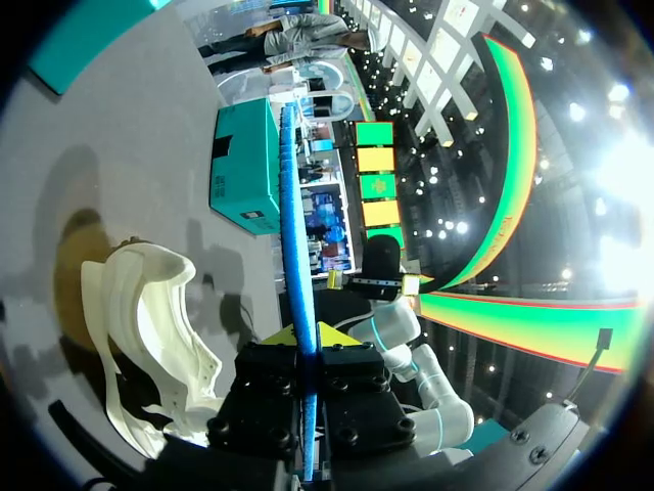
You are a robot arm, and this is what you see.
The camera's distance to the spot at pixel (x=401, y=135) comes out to six thousand five hundred forty-five millimetres.
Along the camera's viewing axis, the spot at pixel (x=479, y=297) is three thousand five hundred eighty-seven millimetres out.
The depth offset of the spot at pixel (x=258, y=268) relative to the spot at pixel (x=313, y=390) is six hundred eighty-three millimetres.
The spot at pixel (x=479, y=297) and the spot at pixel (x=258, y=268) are four thousand seven hundred sixty-two millimetres apart.
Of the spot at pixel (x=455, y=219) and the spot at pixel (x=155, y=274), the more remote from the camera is the spot at pixel (x=455, y=219).
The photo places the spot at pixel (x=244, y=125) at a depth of four hundred fifty-eight millimetres.
